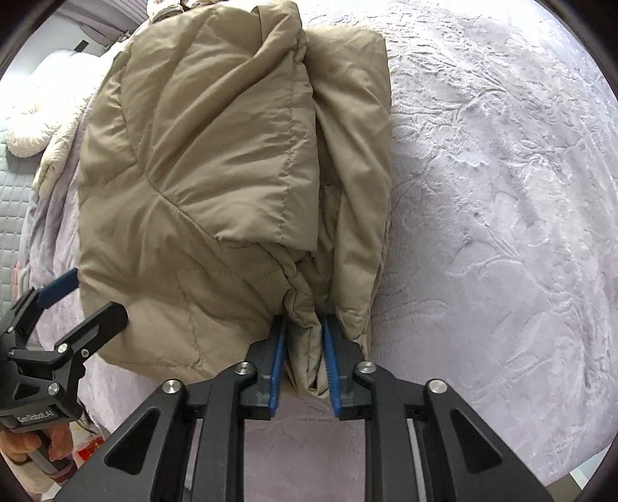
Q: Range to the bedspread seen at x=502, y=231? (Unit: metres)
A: Roughly 0.122 metres.
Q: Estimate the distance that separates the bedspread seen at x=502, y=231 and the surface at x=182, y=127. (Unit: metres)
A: Roughly 0.215 metres.
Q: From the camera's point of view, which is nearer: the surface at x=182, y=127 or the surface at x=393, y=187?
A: The surface at x=182, y=127.
